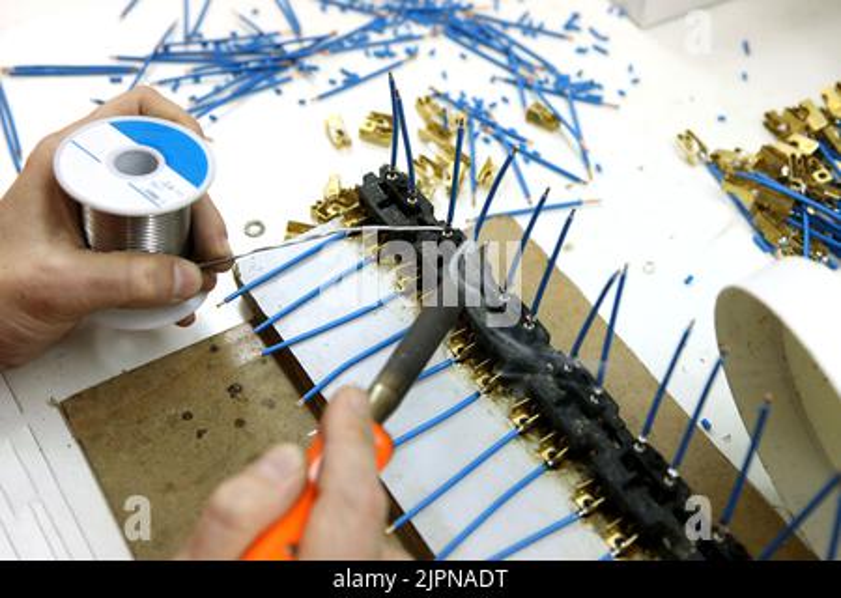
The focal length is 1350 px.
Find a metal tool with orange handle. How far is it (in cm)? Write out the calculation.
Location: (380, 408)
Edge pixels: (264, 559), (451, 307)
Size in the image = sqrt((451 - 264)^2 + (559 - 307)^2) = 314 px
True size: about 12.0 cm
Depth = focal length * true size / size in the image = 1350 * 12.0 / 314 = 51.6 cm
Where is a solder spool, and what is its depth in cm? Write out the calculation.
Location: (137, 197)
Edge pixels: (126, 116), (157, 327)
Size in the image = sqrt((157 - 126)^2 + (327 - 116)^2) = 213 px
True size: about 8.7 cm
Depth = focal length * true size / size in the image = 1350 * 8.7 / 213 = 55.1 cm
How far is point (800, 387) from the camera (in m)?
0.552
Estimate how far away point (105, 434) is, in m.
0.575
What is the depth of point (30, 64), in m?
0.753
